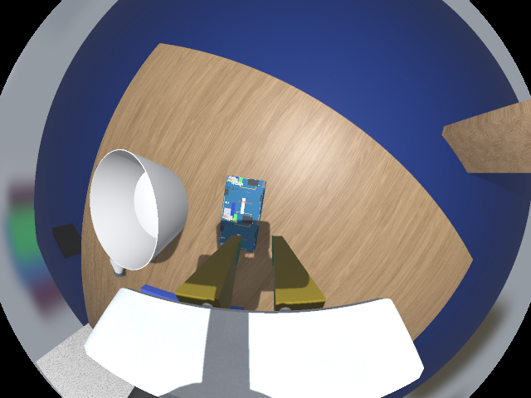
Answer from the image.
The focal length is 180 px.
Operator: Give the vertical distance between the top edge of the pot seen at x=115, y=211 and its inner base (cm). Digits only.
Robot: 11.4
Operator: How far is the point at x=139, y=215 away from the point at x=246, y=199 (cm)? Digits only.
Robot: 26.3
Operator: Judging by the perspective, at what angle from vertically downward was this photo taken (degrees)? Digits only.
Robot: 8
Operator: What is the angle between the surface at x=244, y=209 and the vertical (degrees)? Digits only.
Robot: 90
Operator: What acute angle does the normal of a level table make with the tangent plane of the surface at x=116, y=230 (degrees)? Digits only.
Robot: 10
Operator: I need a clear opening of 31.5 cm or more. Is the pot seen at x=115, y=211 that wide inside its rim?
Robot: no
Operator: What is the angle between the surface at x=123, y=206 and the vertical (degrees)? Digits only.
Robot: 11
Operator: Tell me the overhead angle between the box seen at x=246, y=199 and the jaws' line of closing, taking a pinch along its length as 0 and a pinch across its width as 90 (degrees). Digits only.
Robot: 81
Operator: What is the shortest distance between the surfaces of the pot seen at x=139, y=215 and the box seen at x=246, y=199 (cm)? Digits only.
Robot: 7.2
